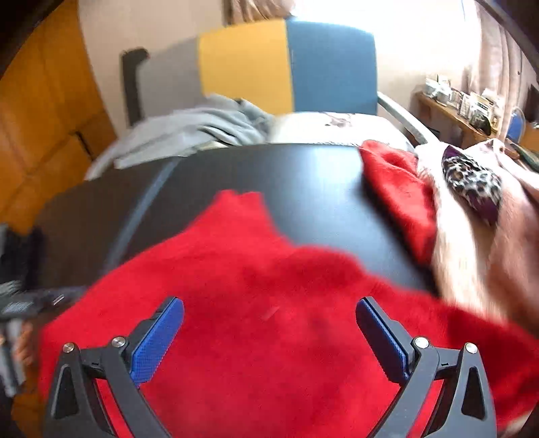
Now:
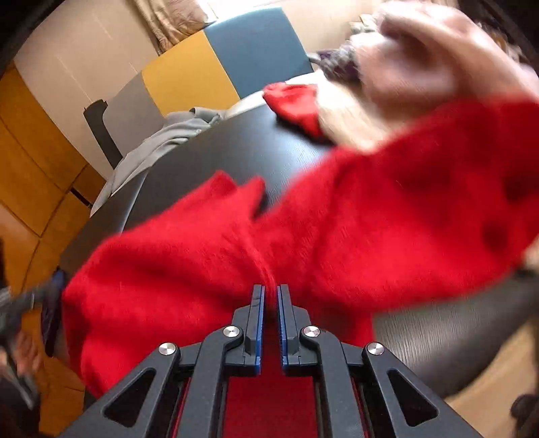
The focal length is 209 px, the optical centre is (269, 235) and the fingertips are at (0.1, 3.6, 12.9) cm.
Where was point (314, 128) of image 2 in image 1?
[421, 249]
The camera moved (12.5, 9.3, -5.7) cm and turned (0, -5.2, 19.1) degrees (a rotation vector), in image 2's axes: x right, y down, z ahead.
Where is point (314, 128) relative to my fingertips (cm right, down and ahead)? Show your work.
In image 1: (421, 249)
Lens distortion: too large to triangulate
Depth ~ 23.2 cm
Right of the camera ~ 5.7 cm
Down from the camera ~ -13.3 cm
Offset = (right, down, depth) - fingertips = (5.7, -13.3, 23.2) - (0.1, 3.6, 12.9) = (5.6, -16.9, 10.3) cm
Between the fingers? no
